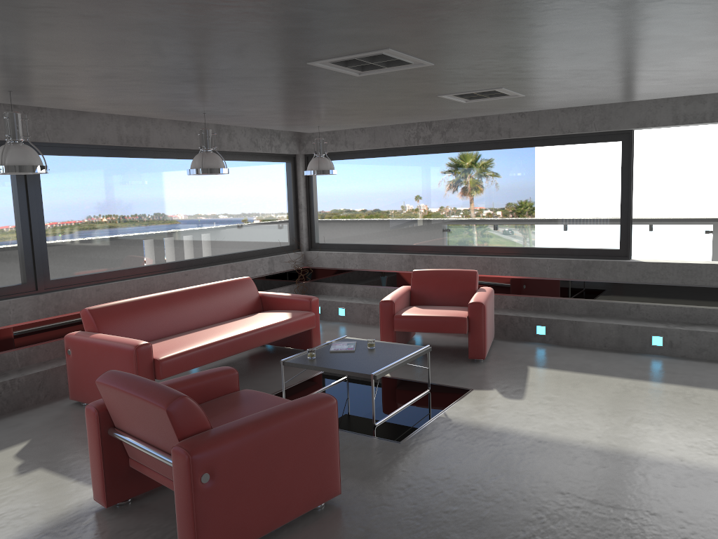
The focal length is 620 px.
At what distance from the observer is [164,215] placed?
7.57 meters

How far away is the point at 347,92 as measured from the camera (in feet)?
16.0

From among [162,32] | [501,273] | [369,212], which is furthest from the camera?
[369,212]

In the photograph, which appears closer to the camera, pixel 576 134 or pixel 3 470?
pixel 3 470

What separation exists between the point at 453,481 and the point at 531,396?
1826mm

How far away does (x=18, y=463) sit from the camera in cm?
452

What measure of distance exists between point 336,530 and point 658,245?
7.55 m

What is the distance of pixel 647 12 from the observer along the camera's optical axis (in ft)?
9.29

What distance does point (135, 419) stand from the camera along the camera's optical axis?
11.3ft

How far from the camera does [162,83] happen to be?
420 centimetres

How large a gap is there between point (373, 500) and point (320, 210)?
635 centimetres

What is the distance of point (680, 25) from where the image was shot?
122 inches

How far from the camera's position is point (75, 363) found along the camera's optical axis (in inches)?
222

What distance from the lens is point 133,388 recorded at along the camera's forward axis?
335 centimetres

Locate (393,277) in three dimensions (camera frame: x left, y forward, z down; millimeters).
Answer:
(-496, 8891, 115)

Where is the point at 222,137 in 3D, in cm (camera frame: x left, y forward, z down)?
(178, 813, -173)

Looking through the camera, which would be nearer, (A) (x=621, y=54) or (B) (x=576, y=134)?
(A) (x=621, y=54)

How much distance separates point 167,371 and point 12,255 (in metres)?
2.10

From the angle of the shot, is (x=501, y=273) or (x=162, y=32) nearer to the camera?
(x=162, y=32)

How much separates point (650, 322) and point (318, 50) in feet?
17.5

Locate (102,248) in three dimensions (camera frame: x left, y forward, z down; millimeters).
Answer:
(2833, 6874, -229)

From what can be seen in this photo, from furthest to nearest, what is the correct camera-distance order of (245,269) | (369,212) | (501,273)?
(369,212) → (245,269) → (501,273)

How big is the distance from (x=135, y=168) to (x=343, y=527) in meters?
5.17
